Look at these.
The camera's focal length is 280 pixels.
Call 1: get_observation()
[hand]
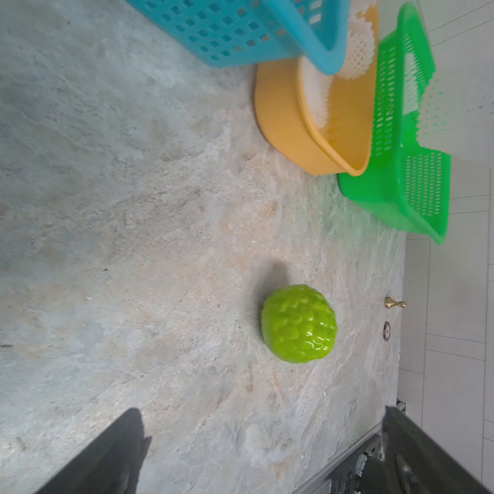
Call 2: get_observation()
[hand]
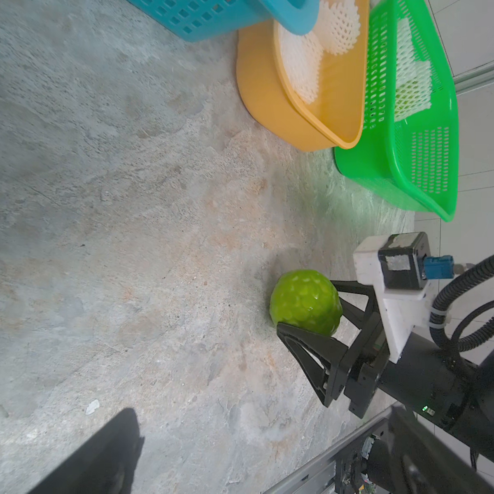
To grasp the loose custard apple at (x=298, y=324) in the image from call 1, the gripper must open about 2.8 in.
